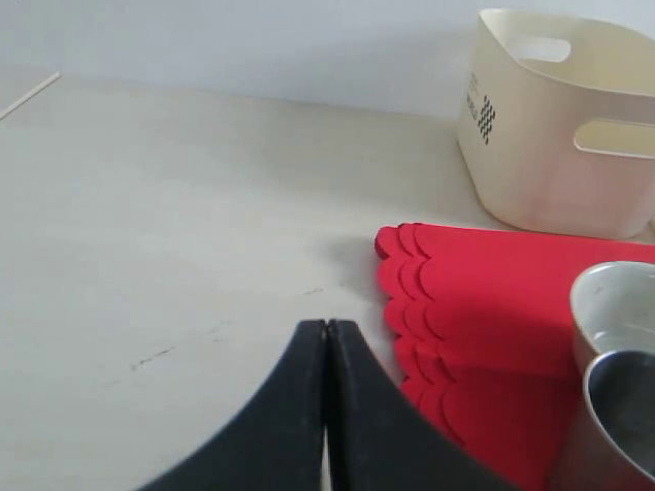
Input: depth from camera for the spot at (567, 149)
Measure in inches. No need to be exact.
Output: 16 inches
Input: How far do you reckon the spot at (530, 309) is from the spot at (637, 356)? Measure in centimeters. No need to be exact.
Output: 12 centimeters
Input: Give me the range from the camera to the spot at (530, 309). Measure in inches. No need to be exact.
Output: 15 inches
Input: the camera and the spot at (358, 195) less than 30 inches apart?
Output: yep
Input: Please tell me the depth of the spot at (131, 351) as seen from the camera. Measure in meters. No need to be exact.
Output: 0.33 meters
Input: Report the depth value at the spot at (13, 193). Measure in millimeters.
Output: 447 millimeters
